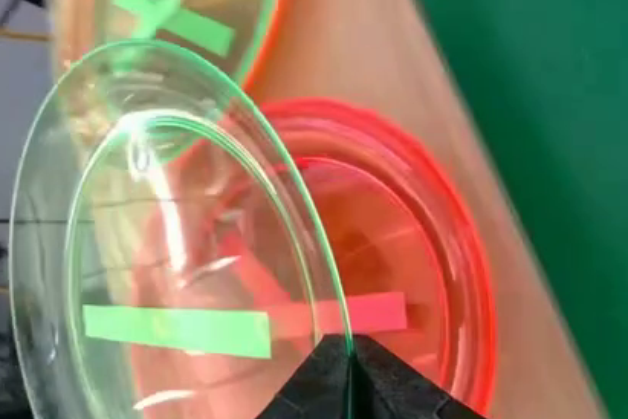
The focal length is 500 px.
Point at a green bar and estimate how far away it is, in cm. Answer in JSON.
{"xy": [213, 332], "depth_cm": 15.9}
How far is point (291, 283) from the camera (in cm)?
15.0
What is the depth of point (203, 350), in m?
0.16
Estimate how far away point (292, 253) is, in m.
0.15
